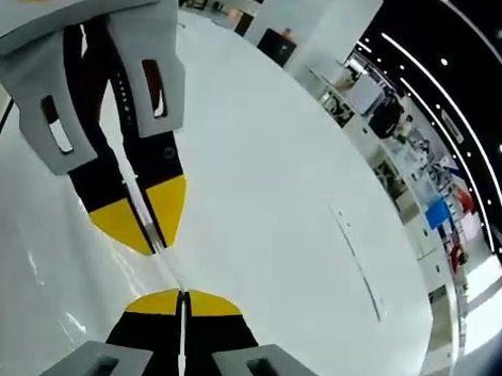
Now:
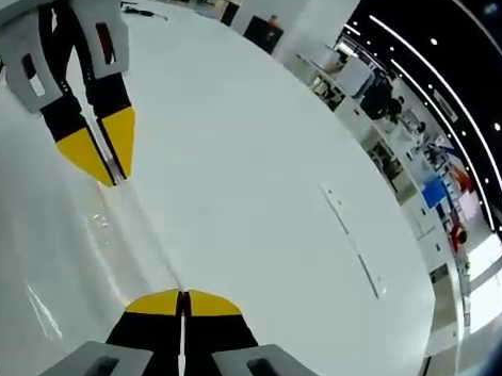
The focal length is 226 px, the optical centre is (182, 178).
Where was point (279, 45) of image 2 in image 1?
[292, 58]
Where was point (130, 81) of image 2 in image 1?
hidden
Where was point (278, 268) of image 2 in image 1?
[289, 290]
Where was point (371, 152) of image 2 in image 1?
[376, 171]
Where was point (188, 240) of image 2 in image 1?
[204, 260]
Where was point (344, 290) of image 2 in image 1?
[348, 311]
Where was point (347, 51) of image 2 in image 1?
[358, 68]
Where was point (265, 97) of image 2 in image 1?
[280, 113]
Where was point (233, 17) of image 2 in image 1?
[248, 28]
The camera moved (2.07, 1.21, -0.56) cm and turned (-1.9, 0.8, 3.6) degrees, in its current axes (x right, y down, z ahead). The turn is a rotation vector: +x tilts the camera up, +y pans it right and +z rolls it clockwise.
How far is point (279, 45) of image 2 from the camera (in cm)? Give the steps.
Same point in image 1: (292, 58)
Lens distortion: too large to triangulate
Estimated depth ≈ 200.9 cm
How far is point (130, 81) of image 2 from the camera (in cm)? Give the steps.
Same point in image 1: hidden, so can't triangulate
Estimated depth ≈ 41.5 cm
